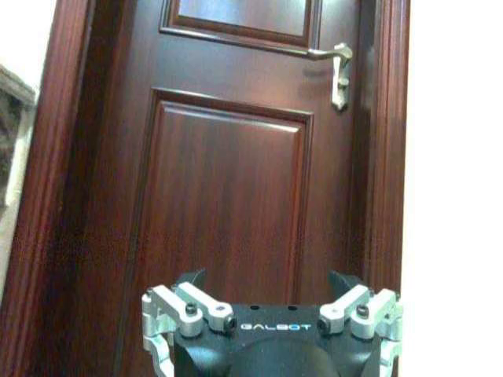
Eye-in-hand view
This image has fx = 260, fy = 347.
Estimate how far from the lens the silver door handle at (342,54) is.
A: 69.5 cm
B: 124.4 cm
A: 69.5 cm
